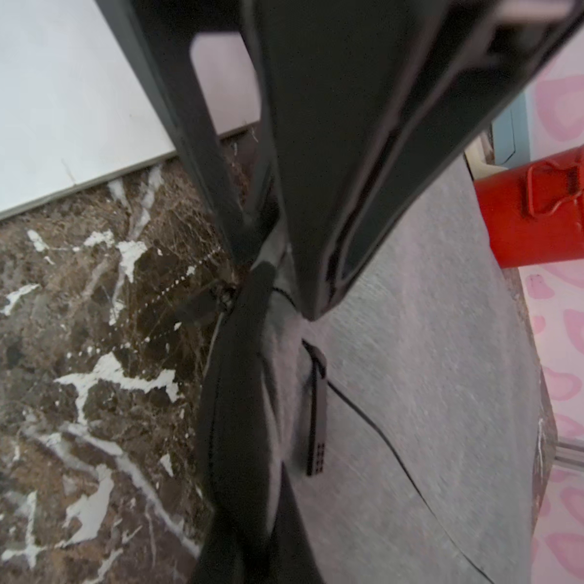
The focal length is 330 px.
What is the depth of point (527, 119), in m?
0.320
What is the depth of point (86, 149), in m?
0.130
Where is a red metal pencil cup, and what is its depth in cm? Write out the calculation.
Location: (551, 203)
Endpoints: (545, 159), (560, 260)
Apparent size = sqrt((560 - 545)**2 + (260 - 159)**2) = 102 px
Physical size ~ 8.4 cm
Depth = focal length * physical size / apparent size = 330 * 8.4 / 102 = 27.2 cm
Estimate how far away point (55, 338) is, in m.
0.130
